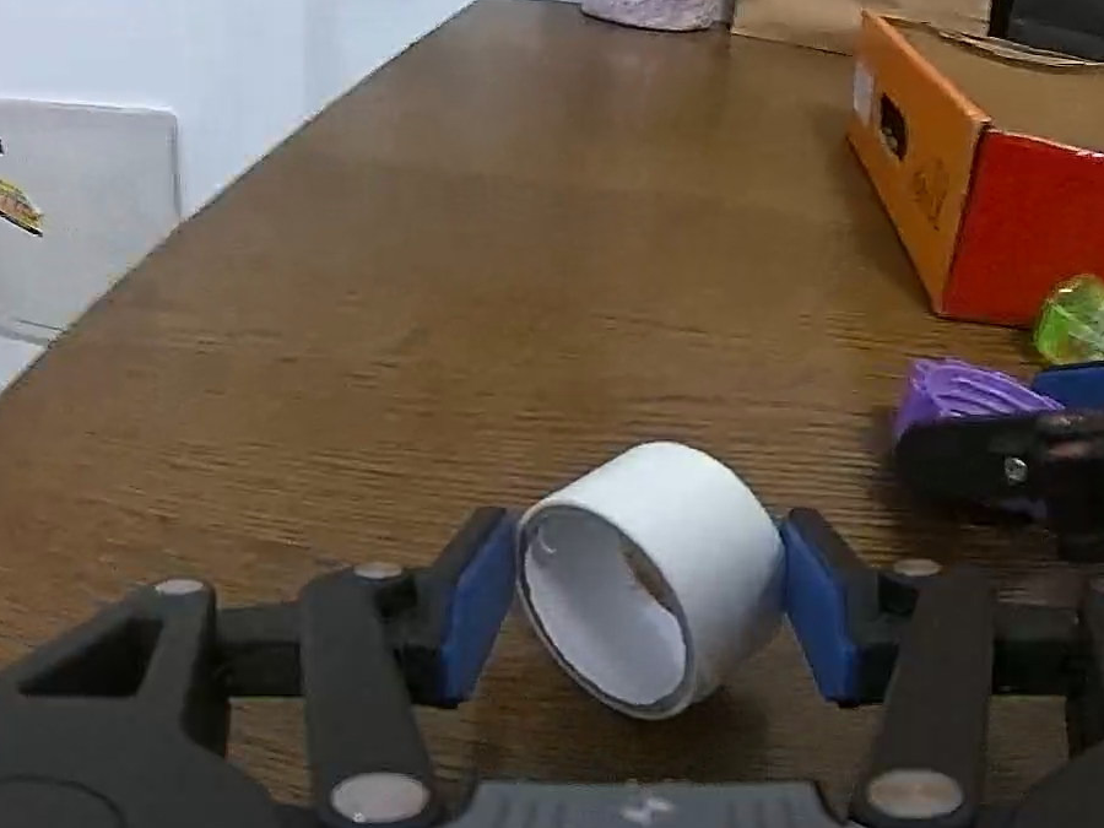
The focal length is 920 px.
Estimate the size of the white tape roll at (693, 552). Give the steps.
Real size: about 4.0 cm
Opposite edges: (592, 471), (718, 684)
Apparent size = sqrt((718 - 592)^2 + (684 - 471)^2) = 247 px
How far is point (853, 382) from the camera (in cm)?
27.2
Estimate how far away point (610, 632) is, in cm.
15.4
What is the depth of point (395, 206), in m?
0.344
